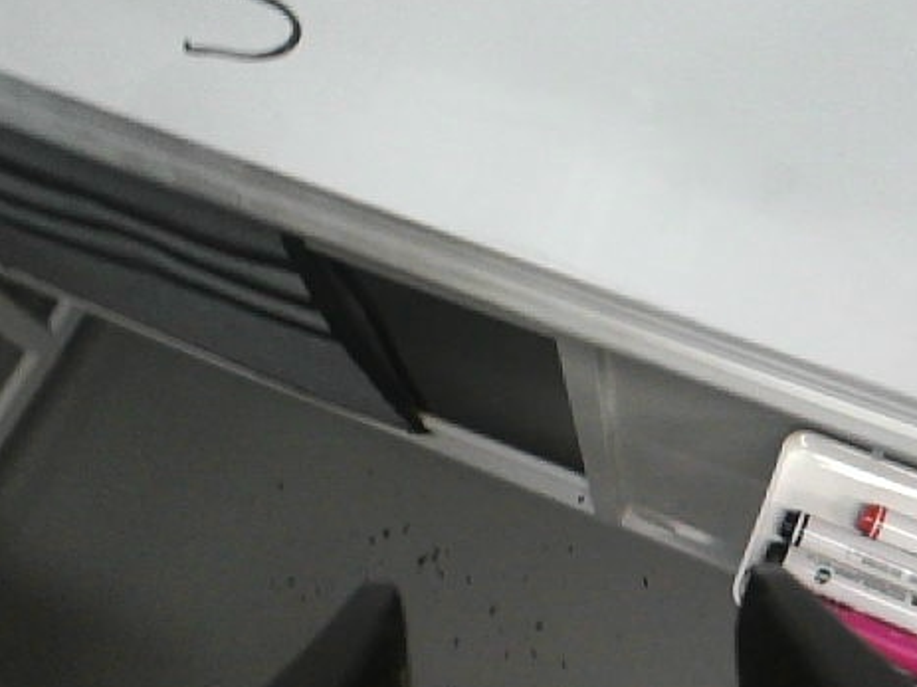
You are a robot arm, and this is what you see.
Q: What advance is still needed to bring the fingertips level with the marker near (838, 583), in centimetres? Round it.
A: 26 cm ahead.
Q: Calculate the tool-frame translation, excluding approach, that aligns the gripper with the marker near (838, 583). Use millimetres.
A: The gripper should go 116 mm right and 158 mm down.
